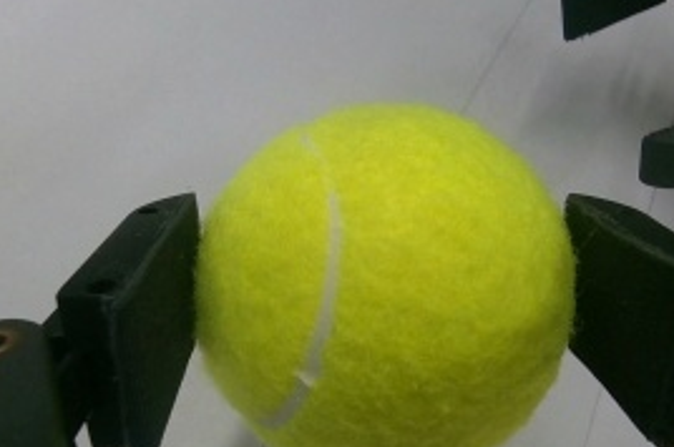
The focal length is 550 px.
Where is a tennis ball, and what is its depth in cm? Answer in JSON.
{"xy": [386, 259], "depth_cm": 8.0}
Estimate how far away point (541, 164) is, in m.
0.246
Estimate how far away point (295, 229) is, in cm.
8.5
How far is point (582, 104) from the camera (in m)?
0.272
